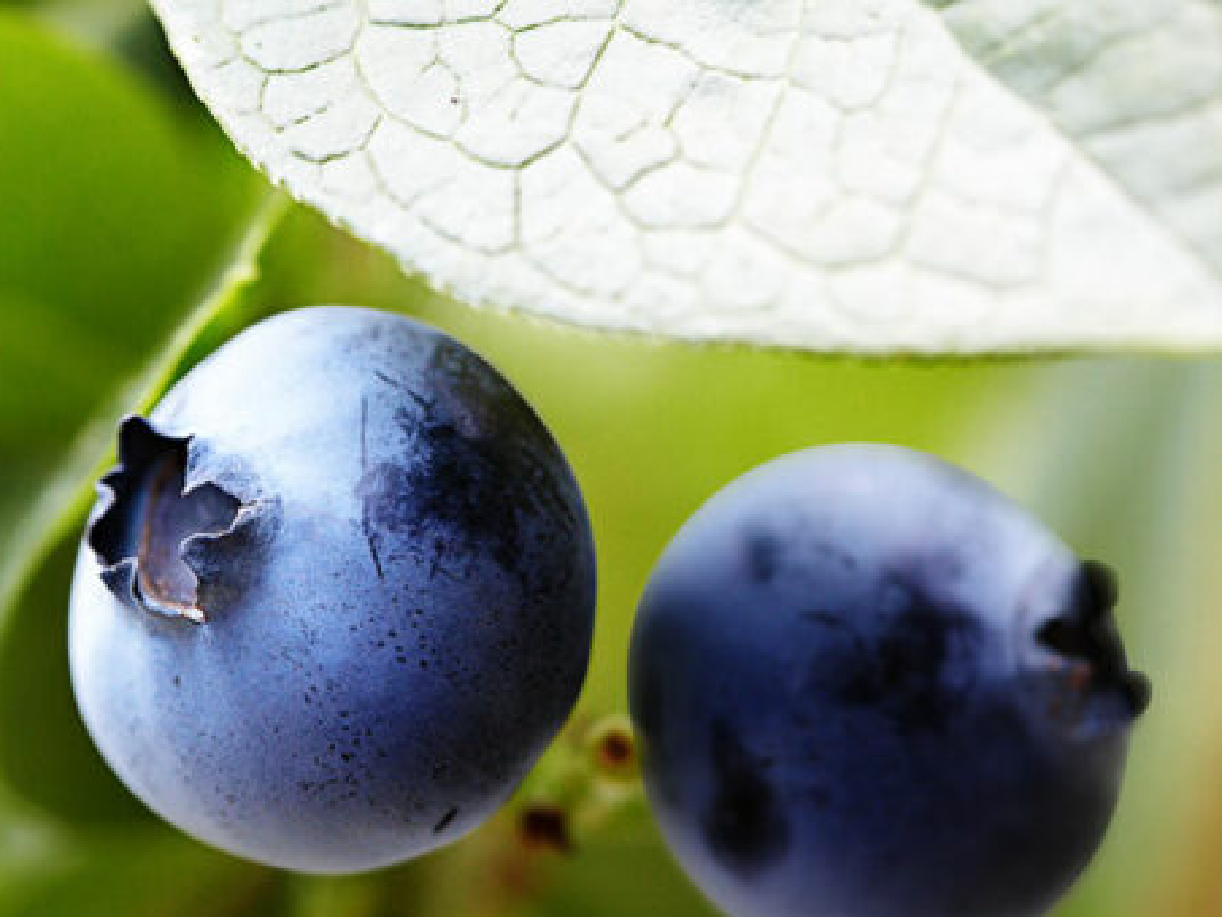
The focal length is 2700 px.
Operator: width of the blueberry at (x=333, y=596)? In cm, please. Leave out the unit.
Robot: 1.4
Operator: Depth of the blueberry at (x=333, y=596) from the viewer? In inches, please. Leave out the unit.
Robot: 2.7
